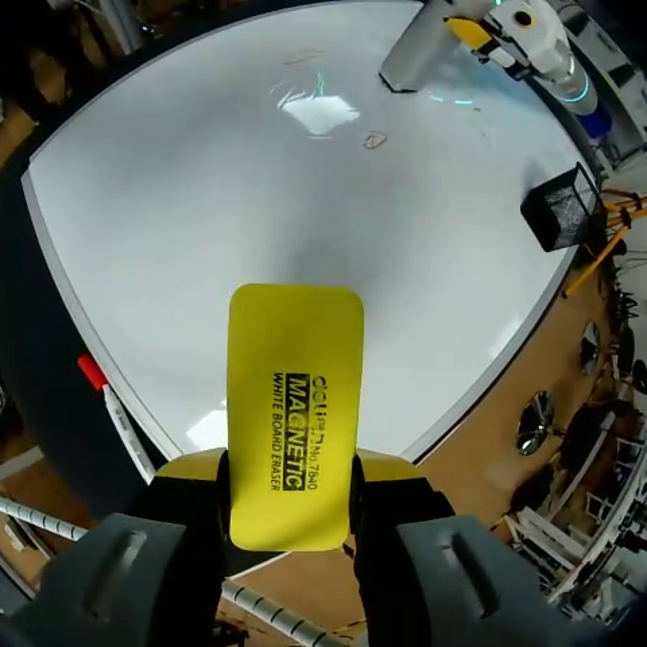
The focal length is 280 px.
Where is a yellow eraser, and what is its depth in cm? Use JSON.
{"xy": [297, 336], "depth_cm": 9.2}
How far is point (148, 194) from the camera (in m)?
0.227
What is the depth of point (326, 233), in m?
0.235
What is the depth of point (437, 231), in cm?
24.0
